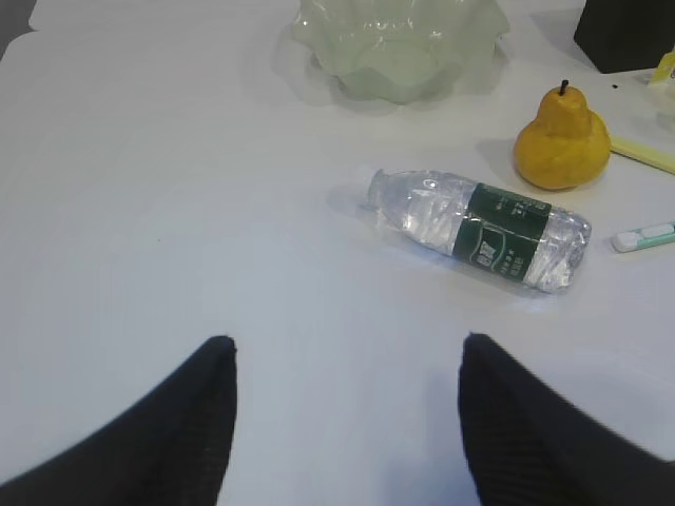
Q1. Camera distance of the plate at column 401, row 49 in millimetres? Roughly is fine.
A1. 596

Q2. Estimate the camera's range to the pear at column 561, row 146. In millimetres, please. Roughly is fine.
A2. 419

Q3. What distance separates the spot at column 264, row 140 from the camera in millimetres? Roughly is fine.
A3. 509

